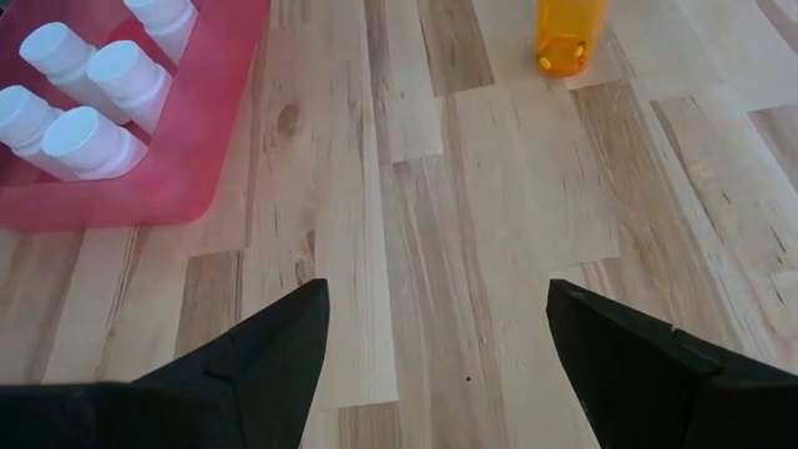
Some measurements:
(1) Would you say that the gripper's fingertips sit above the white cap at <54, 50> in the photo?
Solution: no
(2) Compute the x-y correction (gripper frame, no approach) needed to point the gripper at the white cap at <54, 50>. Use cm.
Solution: left by 25.1 cm and up by 7.2 cm
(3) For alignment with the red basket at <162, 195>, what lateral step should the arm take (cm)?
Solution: left by 15.8 cm
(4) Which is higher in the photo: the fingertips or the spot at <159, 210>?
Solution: the spot at <159, 210>
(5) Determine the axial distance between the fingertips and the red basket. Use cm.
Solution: 14.0 cm
